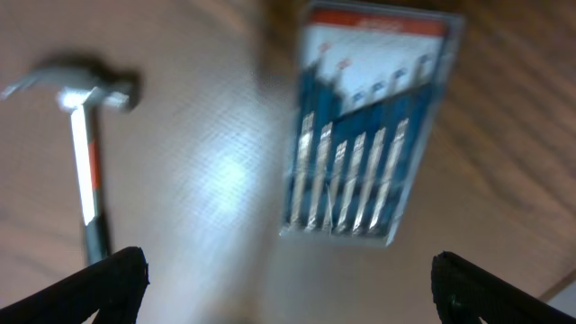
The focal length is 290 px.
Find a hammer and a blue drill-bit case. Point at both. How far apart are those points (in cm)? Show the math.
Hammer: pixel (88, 88), depth: about 16.1 cm
Blue drill-bit case: pixel (376, 55), depth: about 14.7 cm
Offset in the image plane: about 15.6 cm
Depth offset = 16.1 - 14.7 = 1.4 cm
Straight-line distance = sqrt(offset in the image plane^2 + depth offset^2) = sqrt(15.6^2 + 1.4^2) = 15.7 cm
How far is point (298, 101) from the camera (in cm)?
16.0
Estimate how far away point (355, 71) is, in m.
0.151
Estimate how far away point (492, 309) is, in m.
0.067
